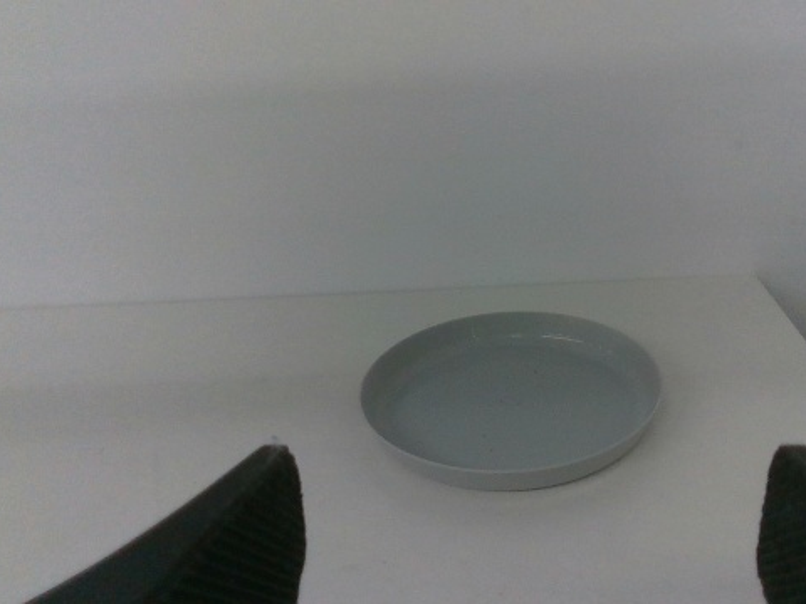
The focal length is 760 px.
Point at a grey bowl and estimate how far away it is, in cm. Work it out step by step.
Position in the image: (512, 395)
Edges: (361, 400), (659, 400)
Apparent size = 659 − 361 = 298 px
Actual size ≈ 18.3 cm
Distance = focal length × actual size ÷ apparent size = 760 × 18.3 ÷ 298 = 46.7 cm
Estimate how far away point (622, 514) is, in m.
0.395
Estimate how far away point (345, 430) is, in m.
0.475
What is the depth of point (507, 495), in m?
0.411
